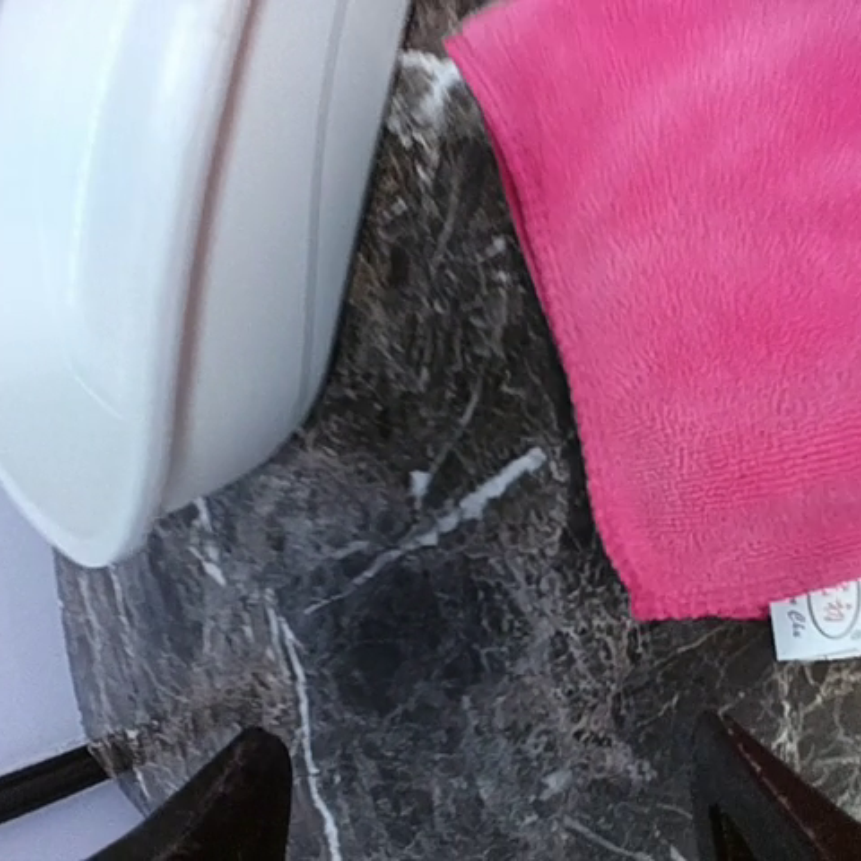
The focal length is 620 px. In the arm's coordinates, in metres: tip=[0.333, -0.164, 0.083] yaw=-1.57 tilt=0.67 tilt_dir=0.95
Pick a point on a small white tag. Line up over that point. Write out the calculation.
Small white tag: pixel (833, 623)
Where the gripper would land: (629, 633)
Offset right in the picture ≈ 0.050 m
Offset up in the picture ≈ 0.010 m
Picture right, in the arm's axes = (cos(yaw), sin(yaw)) = (cos(-1.57), sin(-1.57)) = (0.001, -1.000)
Picture up, in the arm's axes = (-sin(yaw), cos(yaw)) = (1.000, 0.001)
Move = offset right × picture right + offset up × picture up = 0.050 × (0.001, -1.000) + 0.010 × (1.000, 0.001) = (0.010, -0.050) m
New position = tip + move = (0.333, -0.164) + (0.010, -0.050) = (0.343, -0.214) m
Length of the move = √(0.010² + (-0.050)²) = 0.051 m
Lined up to begin with (within 0.02 m)? 0.051 ≥ 0.02, so no
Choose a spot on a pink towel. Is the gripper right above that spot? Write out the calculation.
Pink towel: pixel (788, 207)
Where the gripper would land: (629, 633)
Offset right in the picture ≈ 0.041 m
Offset up in the picture ≈ 0.097 m
Picture right, in the arm's axes = (cos(yaw), sin(yaw)) = (cos(-1.57), sin(-1.57)) = (0.001, -1.000)
Picture up, in the arm's axes = (-sin(yaw), cos(yaw)) = (1.000, 0.001)
Move = offset right × picture right + offset up × picture up = 0.041 × (0.001, -1.000) + 0.097 × (1.000, 0.001) = (0.097, -0.041) m
New position = tip + move = (0.333, -0.164) + (0.097, -0.041) = (0.430, -0.205) m
Length of the move = √(0.097² + (-0.041)²) = 0.105 m
Lined up (within 0.02 m)? 0.105 ≥ 0.02, so no
